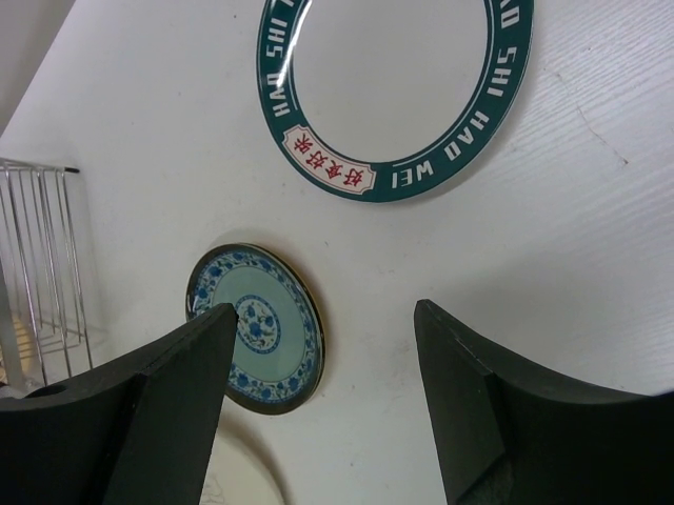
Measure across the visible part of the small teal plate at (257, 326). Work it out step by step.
Actual size ≈ 14.6 cm
Opposite edges: (217, 247), (300, 404)
Apparent size = √((300 - 217)² + (404 - 247)²) = 178 px
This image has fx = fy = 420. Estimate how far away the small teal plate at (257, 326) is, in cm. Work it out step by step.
Distance from the camera = focal length × actual size / apparent size = 420 × 14.6 / 178 = 34.4 cm
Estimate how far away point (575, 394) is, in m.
0.07
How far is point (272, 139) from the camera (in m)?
0.32
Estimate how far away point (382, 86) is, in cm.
26.3
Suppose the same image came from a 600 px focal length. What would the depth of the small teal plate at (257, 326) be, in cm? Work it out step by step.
Distance from the camera = focal length × actual size / apparent size = 600 × 14.6 / 178 = 49.2 cm
